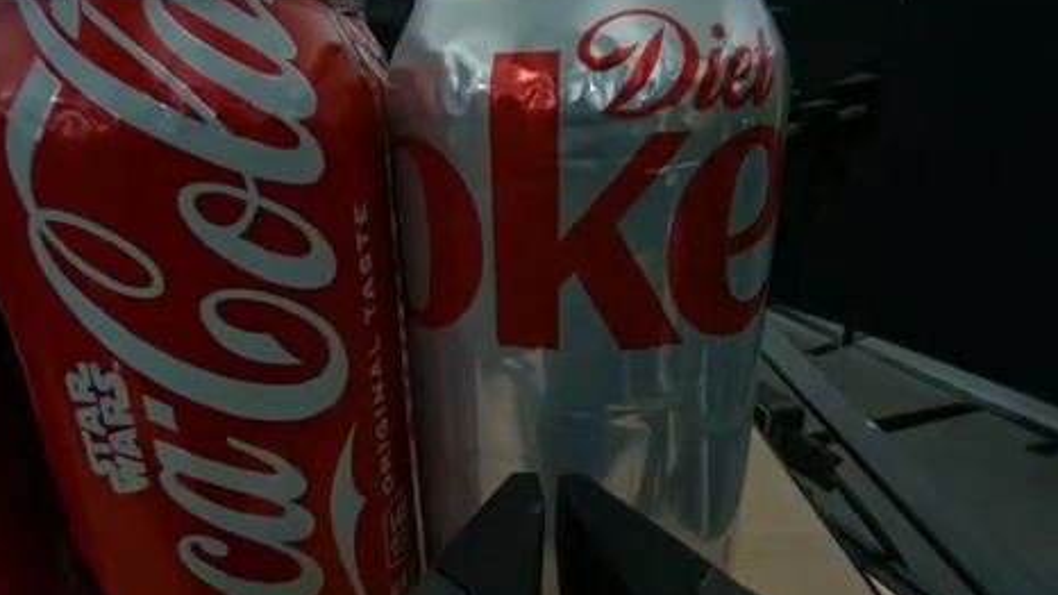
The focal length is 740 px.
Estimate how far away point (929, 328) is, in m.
2.53
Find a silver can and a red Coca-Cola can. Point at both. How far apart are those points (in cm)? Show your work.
Silver can: pixel (589, 80), depth ≈ 10.5 cm
Red Coca-Cola can: pixel (166, 130), depth ≈ 9.4 cm
Difference across the image ≈ 5.7 cm
Depth difference = 10.5 - 9.4 = 1.1 cm
Straight-line distance = √(difference across the image² + depth difference²) = √(5.7² + 1.1²) = 5.8 cm
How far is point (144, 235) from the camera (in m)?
0.10
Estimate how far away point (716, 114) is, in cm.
10.8
